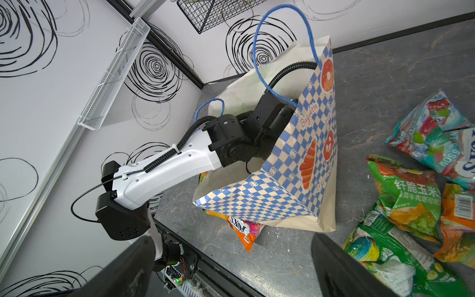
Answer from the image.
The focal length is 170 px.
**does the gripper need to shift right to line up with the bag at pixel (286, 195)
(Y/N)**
Y

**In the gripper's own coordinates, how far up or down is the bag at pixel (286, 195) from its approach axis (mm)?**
54 down

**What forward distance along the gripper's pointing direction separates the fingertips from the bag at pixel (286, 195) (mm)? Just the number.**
95

